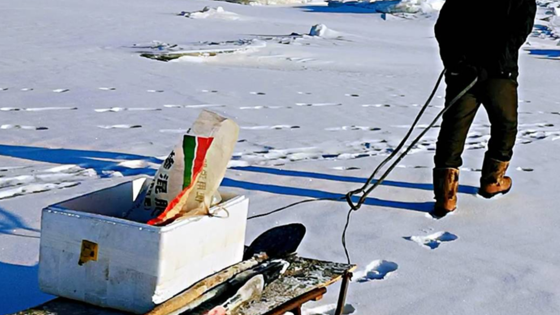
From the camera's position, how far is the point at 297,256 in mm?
3155

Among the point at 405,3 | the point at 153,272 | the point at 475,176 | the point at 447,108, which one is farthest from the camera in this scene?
the point at 405,3

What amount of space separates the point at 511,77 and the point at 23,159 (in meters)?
3.04

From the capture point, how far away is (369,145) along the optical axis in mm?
6531

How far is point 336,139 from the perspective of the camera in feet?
21.9

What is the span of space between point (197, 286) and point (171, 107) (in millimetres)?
5065

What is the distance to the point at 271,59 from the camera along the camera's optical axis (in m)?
11.1

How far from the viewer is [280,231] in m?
3.24

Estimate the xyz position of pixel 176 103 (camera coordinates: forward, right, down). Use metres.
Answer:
(7.85, -0.94, -0.49)

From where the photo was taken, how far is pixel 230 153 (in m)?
2.79

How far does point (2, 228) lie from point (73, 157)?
1.61 metres

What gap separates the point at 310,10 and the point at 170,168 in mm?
16868

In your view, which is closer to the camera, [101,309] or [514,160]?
[101,309]

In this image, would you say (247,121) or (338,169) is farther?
(247,121)

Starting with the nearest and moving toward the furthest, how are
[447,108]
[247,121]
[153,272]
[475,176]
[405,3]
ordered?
1. [153,272]
2. [447,108]
3. [475,176]
4. [247,121]
5. [405,3]

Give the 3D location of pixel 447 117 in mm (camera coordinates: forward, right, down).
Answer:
(4608, 890, -212)

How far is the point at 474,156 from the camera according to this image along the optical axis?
20.8 feet

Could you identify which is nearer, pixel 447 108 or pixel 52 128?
pixel 447 108

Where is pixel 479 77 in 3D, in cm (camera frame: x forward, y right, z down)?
(455, 105, -42)

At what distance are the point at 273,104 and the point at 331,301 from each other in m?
4.78

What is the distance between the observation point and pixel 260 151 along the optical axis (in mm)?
6103

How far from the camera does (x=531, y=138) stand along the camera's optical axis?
7.14 metres

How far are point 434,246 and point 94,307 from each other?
77.9 inches
